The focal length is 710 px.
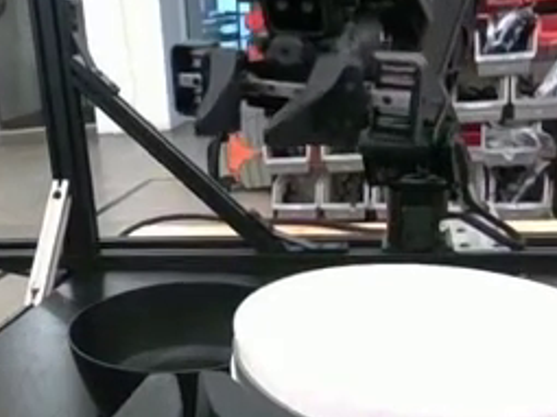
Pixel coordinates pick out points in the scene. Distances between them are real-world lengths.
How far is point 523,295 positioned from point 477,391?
95 millimetres

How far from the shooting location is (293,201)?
251.3 cm

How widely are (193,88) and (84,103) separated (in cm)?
32.2

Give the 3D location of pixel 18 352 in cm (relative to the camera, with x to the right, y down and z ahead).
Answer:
(-22.2, 12.3, 57.1)

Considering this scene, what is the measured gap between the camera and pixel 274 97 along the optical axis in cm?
51.9

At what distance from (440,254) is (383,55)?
0.291m

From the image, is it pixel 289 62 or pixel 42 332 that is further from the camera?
pixel 42 332

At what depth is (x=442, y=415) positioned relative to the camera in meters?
0.244

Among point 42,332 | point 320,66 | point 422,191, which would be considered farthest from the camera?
point 422,191

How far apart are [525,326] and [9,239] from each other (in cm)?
69.5

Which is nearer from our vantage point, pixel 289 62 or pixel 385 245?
pixel 289 62

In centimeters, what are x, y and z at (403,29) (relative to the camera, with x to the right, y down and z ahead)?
(8.9, -13.4, 58.4)

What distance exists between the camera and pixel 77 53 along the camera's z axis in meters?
0.745

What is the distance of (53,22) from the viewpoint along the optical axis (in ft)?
2.393

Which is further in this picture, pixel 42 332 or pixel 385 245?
pixel 385 245

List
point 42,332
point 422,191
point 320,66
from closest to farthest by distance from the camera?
point 320,66 < point 42,332 < point 422,191

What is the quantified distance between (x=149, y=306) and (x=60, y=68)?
329 mm

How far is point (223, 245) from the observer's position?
796 millimetres

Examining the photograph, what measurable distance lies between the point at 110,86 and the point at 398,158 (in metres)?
0.298

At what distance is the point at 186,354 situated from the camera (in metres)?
0.545

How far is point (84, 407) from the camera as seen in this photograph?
1.572ft

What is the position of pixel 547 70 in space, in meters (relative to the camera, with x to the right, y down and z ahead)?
(0.752, -0.390, 2.318)

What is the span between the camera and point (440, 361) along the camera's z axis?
0.279 meters
